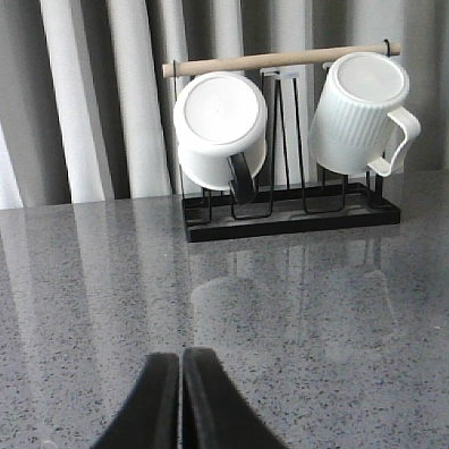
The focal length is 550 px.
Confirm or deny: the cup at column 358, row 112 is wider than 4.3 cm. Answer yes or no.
Yes
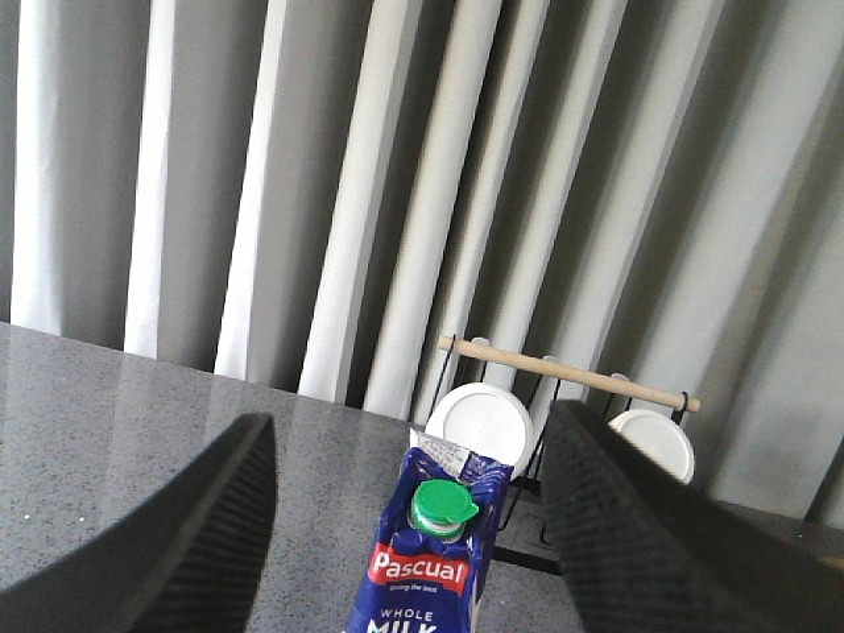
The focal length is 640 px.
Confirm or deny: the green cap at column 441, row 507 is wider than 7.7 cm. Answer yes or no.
No
